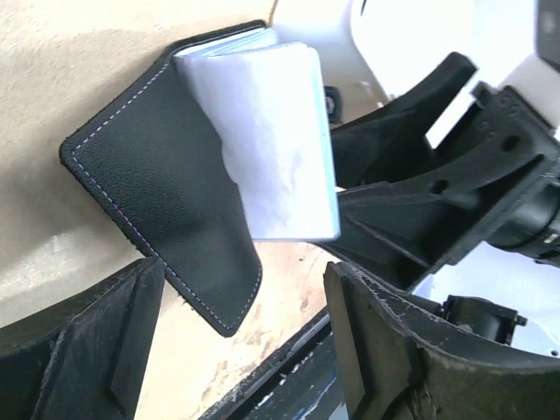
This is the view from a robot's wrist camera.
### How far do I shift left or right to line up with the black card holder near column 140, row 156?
Left 38 millimeters

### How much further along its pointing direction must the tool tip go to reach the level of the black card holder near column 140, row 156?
28 millimeters

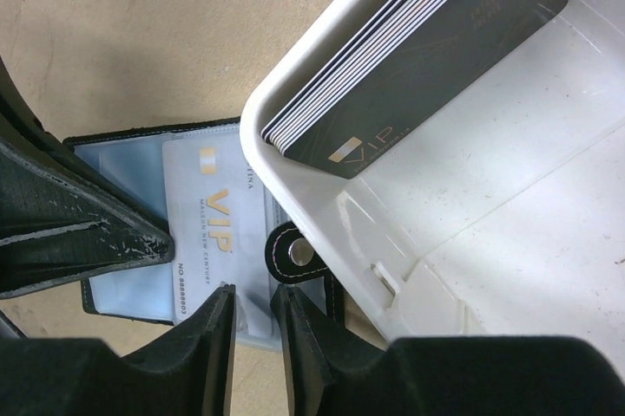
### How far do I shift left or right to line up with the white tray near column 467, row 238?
Right 78 millimeters

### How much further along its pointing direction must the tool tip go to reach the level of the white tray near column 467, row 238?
11 millimeters

